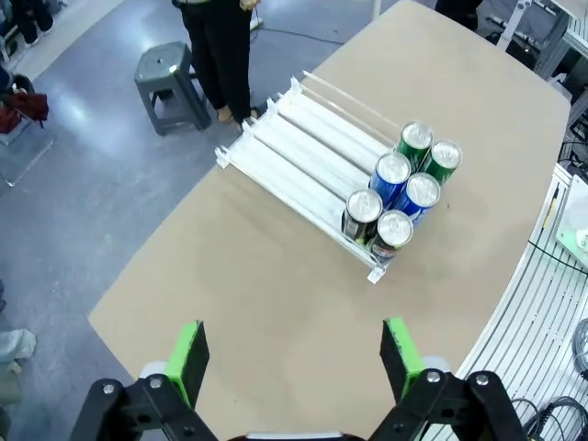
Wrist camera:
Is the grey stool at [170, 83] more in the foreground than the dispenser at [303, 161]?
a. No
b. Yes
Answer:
a
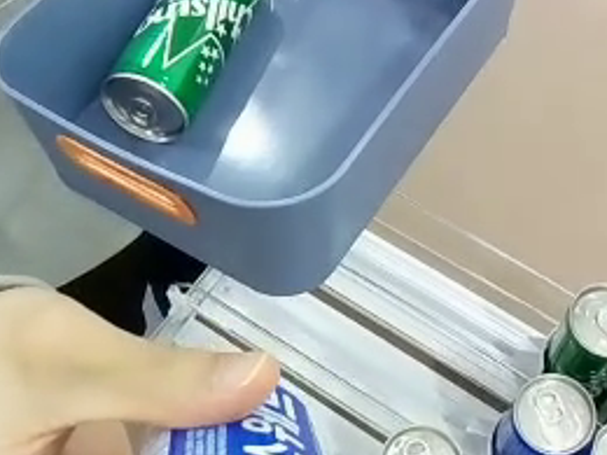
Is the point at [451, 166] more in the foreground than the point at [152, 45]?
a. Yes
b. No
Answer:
b
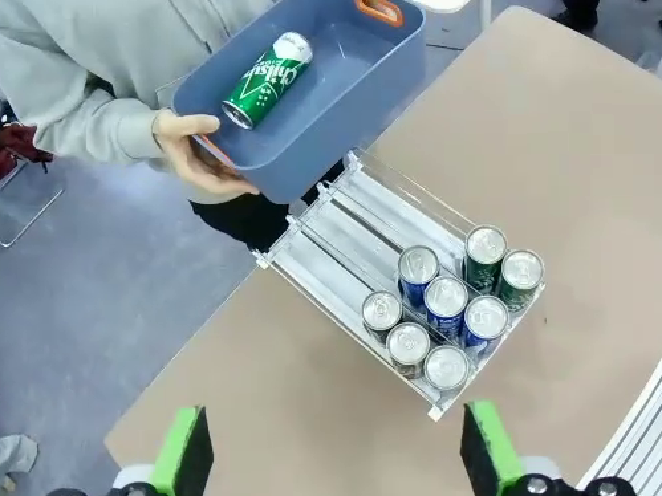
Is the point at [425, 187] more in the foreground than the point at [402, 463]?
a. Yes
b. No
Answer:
b
